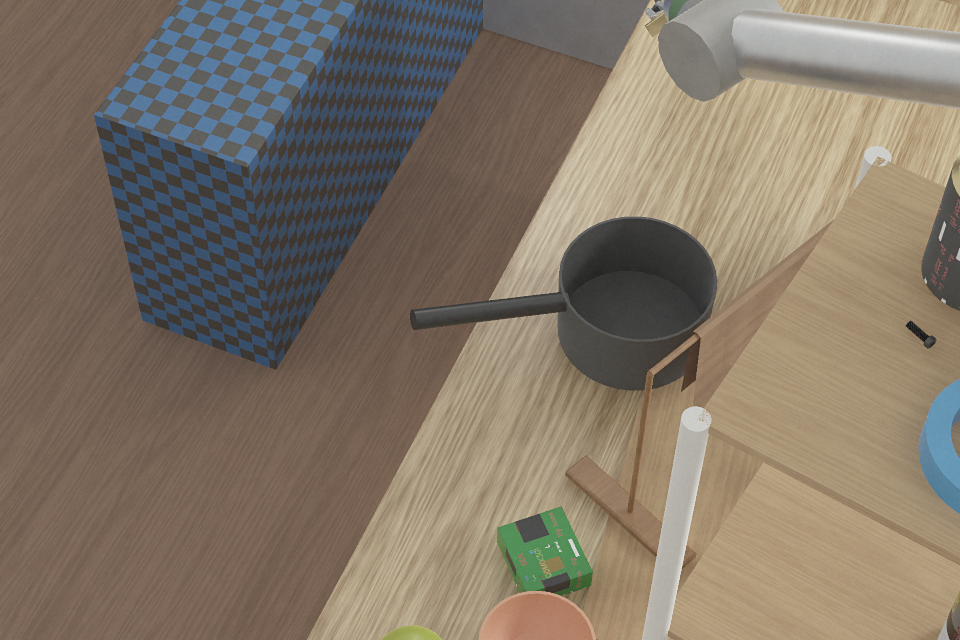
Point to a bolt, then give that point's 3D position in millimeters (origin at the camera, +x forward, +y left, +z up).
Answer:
[921,335], at (1276, -307, -11)

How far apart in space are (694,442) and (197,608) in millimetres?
1485

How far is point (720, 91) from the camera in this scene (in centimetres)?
198.9

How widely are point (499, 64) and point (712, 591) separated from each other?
1.850 m

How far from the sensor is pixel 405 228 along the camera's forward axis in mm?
3000

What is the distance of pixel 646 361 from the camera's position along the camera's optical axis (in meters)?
1.952

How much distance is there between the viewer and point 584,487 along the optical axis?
1.913 meters

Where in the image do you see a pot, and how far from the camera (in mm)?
(618, 298), 2067 mm

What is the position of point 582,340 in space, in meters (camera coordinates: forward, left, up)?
(1.963, -0.110, -0.022)

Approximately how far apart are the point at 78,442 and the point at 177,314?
24.6 centimetres

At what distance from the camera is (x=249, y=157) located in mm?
2451

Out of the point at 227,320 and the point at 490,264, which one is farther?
the point at 490,264

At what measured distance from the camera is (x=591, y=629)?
178.8 cm

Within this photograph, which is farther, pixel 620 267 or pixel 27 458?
pixel 27 458

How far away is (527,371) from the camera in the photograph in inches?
79.34

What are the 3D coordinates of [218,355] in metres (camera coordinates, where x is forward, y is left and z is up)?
(2.847, 0.405, -0.055)

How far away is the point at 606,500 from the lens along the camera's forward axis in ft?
6.241

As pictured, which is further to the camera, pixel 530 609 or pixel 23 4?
pixel 23 4

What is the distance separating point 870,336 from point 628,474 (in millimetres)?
679
